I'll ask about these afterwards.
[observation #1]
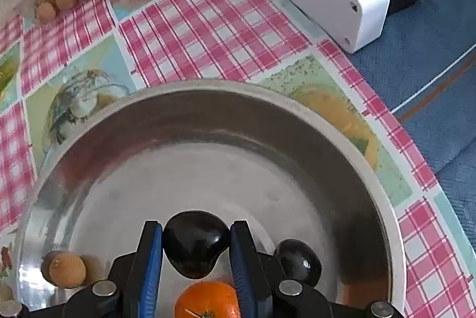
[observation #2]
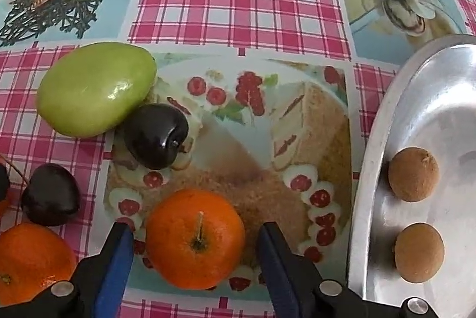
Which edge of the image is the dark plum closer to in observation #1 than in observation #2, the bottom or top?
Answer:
Bottom
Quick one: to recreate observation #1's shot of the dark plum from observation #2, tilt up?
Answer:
Yes
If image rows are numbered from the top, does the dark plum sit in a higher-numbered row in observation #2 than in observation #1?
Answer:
No
